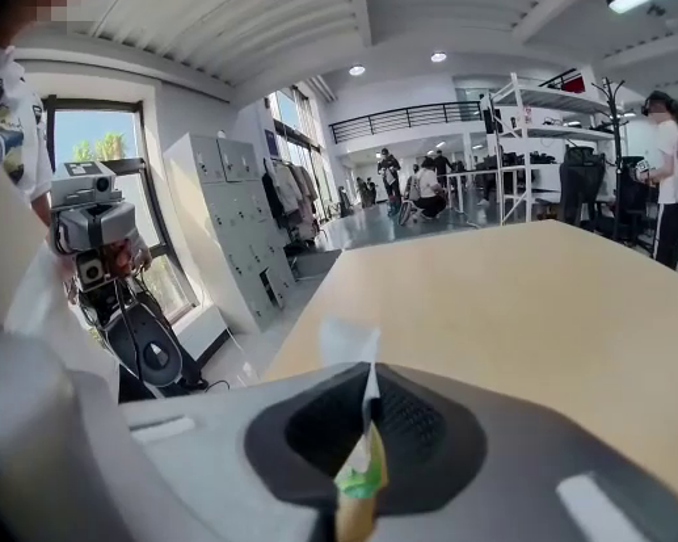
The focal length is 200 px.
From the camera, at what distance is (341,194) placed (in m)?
5.297

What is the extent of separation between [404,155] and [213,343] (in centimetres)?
581.2

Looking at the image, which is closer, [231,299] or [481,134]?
[231,299]

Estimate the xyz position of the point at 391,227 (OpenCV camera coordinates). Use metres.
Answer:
(0.881, -0.741, 3.232)

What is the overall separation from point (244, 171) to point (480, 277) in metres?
2.217

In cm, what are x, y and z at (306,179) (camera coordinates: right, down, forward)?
(-58.5, -154.3, 319.8)

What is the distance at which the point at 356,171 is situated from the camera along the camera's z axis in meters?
5.094

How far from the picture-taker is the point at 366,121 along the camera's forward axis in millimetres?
4558

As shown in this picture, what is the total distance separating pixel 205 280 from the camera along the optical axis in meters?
1.747

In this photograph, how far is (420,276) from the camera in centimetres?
51.4

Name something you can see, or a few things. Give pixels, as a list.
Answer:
- box (356, 507)
- tissue (350, 347)

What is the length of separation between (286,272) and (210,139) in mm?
1590

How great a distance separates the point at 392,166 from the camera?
13.968 ft

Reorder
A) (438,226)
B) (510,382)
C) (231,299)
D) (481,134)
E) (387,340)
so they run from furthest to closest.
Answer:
(481,134) > (438,226) > (231,299) > (387,340) > (510,382)

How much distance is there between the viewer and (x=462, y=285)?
41.6cm

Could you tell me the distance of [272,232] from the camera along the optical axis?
223.8 cm

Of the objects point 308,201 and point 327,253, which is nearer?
point 327,253

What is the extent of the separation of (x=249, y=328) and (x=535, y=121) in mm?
3510
